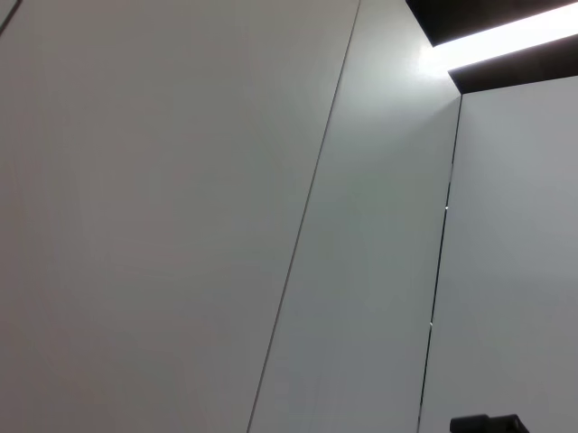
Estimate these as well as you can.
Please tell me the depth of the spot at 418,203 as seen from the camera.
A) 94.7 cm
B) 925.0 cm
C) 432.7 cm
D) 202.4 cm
A
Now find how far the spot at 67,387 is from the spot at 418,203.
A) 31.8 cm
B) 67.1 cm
B
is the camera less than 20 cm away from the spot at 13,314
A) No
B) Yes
A
